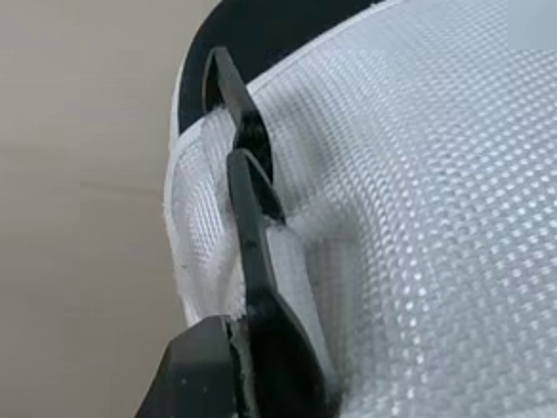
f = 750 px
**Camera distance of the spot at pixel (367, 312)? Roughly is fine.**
73 millimeters.

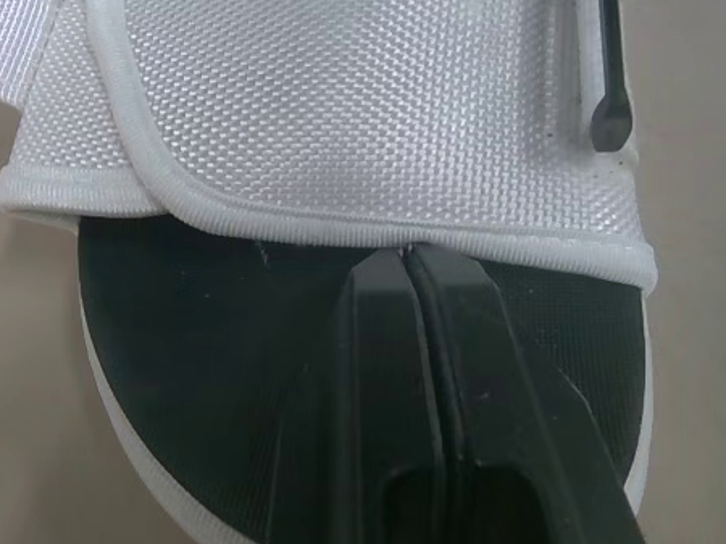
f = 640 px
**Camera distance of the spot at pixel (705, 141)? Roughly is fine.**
137 millimeters.

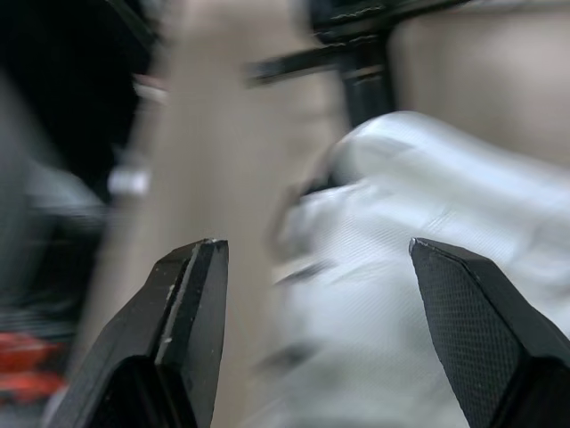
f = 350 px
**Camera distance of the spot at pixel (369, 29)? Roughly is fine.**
146 millimeters.

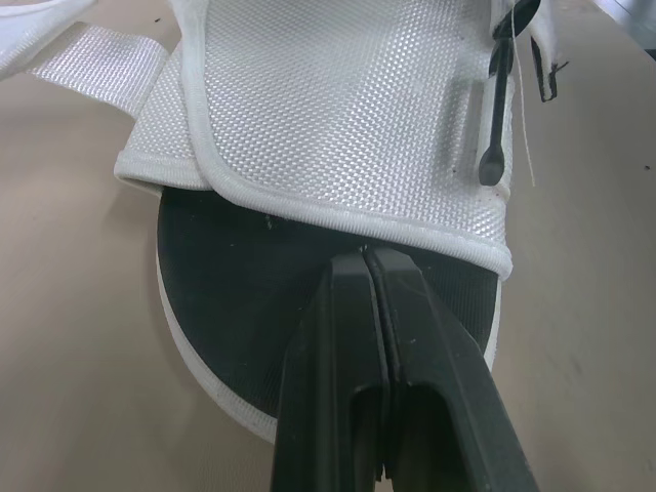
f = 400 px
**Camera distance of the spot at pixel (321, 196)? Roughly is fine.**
100 millimeters.

